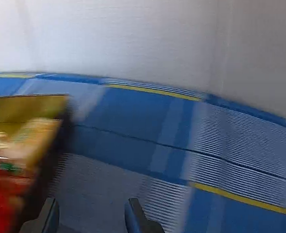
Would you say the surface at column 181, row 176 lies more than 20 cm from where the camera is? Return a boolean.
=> True
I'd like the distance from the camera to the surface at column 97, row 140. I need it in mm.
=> 283
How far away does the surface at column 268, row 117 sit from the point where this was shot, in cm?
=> 33.4
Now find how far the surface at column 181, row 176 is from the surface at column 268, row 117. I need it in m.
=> 0.225
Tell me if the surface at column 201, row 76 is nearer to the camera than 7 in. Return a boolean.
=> False
